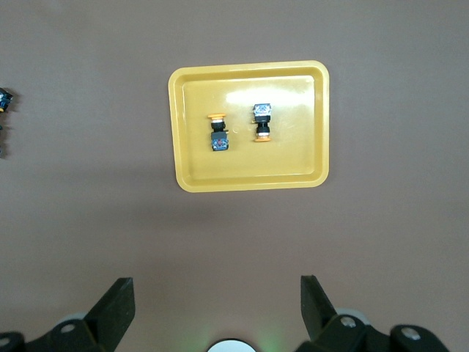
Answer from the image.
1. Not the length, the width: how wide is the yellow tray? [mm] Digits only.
333
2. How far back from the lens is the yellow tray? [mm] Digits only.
638
